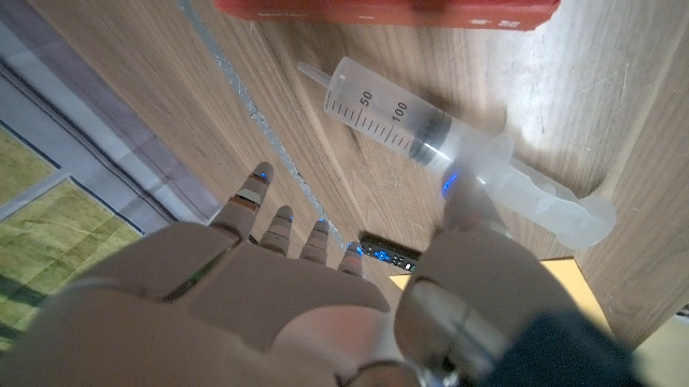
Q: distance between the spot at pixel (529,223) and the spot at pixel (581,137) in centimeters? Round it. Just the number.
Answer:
11
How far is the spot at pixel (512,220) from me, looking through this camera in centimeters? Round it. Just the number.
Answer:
29
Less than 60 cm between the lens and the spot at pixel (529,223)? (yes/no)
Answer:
Yes
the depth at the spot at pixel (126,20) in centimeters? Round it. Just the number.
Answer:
28
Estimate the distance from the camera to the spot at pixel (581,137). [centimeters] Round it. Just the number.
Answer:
20
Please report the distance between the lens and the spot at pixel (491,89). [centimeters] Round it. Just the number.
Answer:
20
